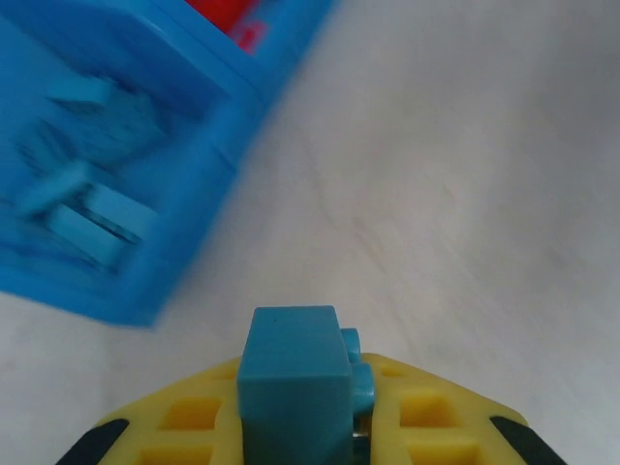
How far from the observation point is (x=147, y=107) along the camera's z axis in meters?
0.292

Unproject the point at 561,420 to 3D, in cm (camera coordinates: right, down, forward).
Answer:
(11.9, 8.7, 17.4)

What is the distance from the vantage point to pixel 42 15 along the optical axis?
0.238 m

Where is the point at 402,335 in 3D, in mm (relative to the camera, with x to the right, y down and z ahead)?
(53, 55, 206)

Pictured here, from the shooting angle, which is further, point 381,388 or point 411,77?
point 411,77

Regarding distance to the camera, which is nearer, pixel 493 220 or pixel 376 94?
pixel 493 220

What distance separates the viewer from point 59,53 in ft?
0.987

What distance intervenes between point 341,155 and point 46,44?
9.83 inches

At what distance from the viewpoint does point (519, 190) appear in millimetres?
209

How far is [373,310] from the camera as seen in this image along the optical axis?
214 millimetres

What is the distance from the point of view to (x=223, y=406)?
0.224 ft

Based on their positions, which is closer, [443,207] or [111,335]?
[443,207]

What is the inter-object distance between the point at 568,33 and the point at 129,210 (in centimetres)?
29.1

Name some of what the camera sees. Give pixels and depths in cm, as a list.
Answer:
- light blue brick (294, 378): 6.3 cm

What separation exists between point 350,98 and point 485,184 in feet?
0.346

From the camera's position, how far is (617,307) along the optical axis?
0.180m

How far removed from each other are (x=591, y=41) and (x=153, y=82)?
0.273 meters

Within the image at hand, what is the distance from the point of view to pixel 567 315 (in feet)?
0.608
